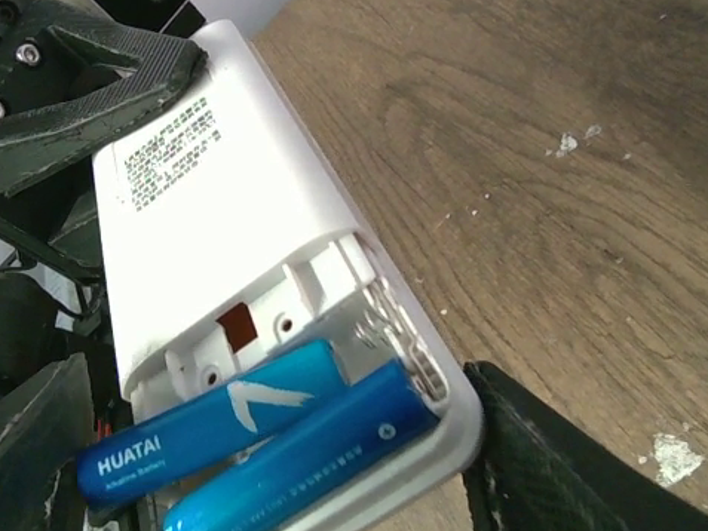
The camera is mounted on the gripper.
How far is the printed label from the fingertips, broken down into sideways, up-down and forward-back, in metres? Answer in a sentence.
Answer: The move is 0.030 metres to the left, 0.023 metres up and 0.052 metres forward.
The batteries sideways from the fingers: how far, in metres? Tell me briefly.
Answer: Estimate: 0.001 metres to the right.
